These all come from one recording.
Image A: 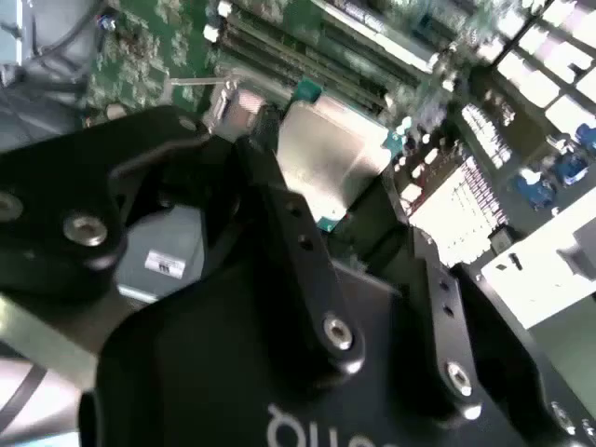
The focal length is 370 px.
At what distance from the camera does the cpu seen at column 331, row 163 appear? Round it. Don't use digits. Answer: Fifteen centimetres
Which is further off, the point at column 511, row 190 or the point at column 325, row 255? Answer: The point at column 511, row 190
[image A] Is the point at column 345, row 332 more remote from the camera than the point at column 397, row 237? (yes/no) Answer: No
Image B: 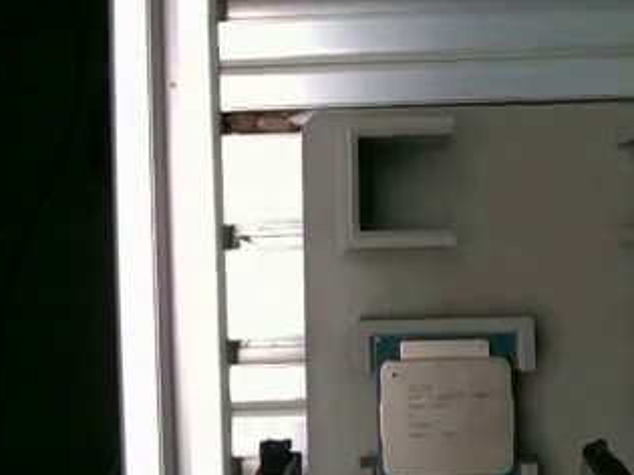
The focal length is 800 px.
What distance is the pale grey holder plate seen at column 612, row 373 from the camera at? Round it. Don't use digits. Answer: Twenty-seven centimetres
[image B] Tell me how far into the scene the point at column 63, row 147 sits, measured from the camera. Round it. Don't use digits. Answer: One hundred twelve centimetres
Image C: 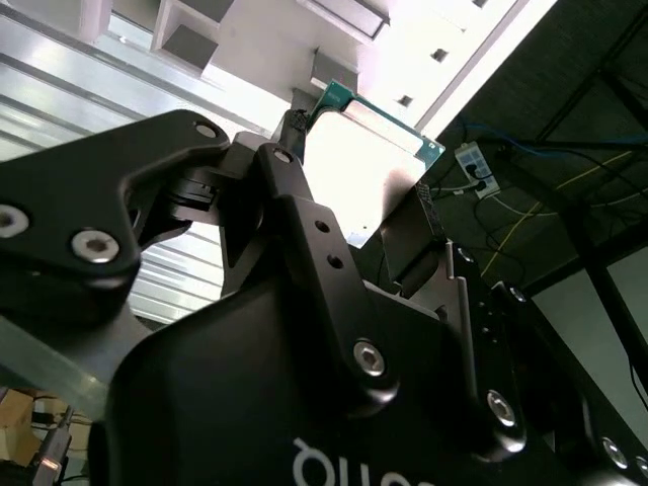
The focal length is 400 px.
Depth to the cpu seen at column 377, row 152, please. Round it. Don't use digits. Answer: Fourteen centimetres
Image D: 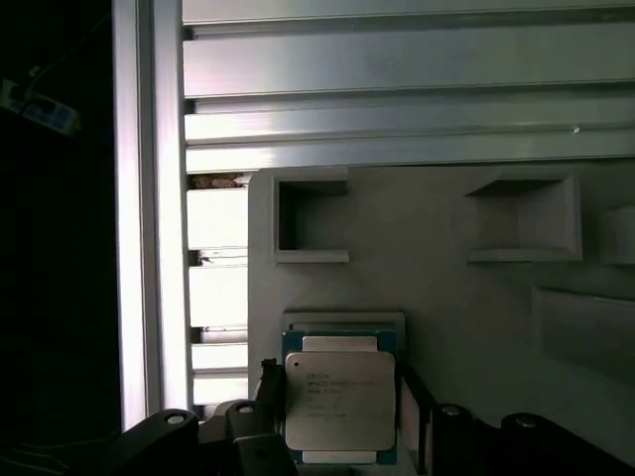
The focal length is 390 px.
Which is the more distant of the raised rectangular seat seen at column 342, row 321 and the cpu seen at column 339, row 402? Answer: The raised rectangular seat
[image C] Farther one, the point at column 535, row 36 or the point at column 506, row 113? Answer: The point at column 506, row 113
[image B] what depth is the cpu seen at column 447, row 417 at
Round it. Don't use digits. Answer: Twenty-five centimetres
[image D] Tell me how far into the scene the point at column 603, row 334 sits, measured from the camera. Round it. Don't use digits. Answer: Fifteen centimetres
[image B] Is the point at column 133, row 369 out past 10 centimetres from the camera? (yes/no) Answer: Yes
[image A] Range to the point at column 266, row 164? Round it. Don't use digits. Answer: Eleven centimetres
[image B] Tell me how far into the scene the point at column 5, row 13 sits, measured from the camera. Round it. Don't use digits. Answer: One hundred twelve centimetres
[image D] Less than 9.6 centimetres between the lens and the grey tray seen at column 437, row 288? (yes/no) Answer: No
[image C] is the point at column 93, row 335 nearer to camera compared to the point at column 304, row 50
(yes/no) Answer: Yes
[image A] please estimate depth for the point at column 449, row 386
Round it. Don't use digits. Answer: Seven centimetres
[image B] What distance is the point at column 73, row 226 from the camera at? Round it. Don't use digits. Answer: One hundred twelve centimetres
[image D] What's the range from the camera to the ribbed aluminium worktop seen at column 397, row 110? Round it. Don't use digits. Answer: Twenty centimetres
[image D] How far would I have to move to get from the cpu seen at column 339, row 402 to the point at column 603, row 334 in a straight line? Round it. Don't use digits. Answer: Ten centimetres
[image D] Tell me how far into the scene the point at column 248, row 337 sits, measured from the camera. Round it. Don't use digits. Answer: Twenty centimetres
